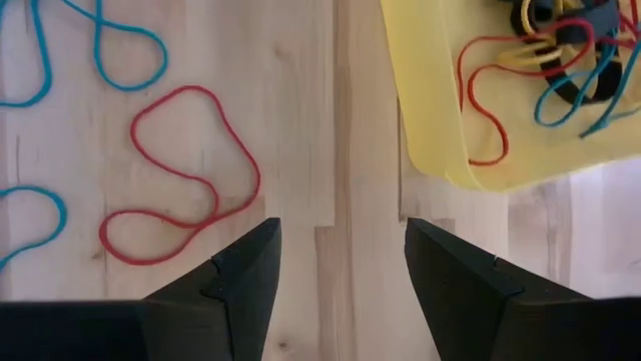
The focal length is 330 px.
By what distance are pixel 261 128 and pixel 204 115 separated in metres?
0.034

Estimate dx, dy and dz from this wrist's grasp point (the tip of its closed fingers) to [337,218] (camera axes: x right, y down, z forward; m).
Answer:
(0.001, 0.005, 0.099)

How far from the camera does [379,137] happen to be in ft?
0.700

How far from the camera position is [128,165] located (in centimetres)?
18.1

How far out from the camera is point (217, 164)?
0.629 ft

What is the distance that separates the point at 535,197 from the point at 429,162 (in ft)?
0.352

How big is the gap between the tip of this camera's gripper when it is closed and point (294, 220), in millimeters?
97

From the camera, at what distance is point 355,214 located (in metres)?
0.211

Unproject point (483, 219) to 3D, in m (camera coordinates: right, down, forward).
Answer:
(0.117, 0.027, 0.232)

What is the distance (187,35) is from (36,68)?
7.9 cm

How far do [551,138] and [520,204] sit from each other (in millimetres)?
55

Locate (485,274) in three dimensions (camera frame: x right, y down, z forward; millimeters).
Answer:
(36, 20, 70)

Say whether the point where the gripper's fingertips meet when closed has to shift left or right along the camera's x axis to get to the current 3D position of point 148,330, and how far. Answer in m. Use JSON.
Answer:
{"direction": "left", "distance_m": 0.030}

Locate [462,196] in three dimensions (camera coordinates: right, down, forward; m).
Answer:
(0.100, 0.011, 0.228)

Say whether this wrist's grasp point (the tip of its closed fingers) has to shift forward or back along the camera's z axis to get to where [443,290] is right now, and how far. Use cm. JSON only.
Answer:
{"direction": "back", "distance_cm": 2.3}

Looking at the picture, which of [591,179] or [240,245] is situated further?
[591,179]

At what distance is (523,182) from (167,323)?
179 millimetres

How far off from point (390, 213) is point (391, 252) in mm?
26

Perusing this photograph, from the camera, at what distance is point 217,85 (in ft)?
0.626

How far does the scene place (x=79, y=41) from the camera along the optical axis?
6.86 inches

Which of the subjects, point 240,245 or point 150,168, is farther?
point 150,168

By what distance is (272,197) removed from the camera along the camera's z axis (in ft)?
0.654

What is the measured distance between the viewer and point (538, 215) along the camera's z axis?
0.243m

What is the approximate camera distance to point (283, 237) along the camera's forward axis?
20.1 cm

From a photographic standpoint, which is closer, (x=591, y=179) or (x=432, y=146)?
(x=432, y=146)

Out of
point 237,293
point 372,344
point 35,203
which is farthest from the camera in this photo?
point 372,344

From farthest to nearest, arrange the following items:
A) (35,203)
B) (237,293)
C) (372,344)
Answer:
(372,344) → (35,203) → (237,293)
